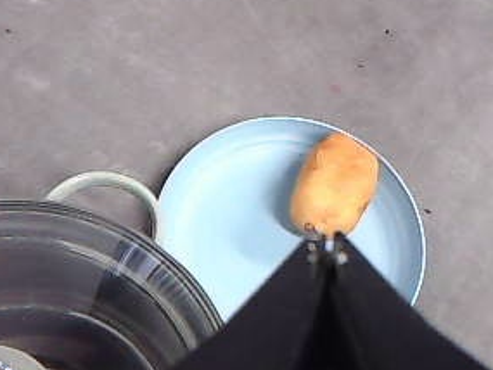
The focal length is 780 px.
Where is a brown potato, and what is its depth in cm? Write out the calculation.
Position in the image: (338, 180)
Opposite edges: (301, 172), (368, 205)
Apparent span = √((368 - 301)² + (205 - 172)²) = 75 px
True span ≈ 5.6 cm
Distance = focal length × true span / apparent span = 780 × 5.6 / 75 = 58.2 cm
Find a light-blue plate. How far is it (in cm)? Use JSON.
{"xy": [227, 192], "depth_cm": 59.7}
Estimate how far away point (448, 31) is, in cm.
73.5
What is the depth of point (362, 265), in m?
0.117
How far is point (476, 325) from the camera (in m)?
0.578
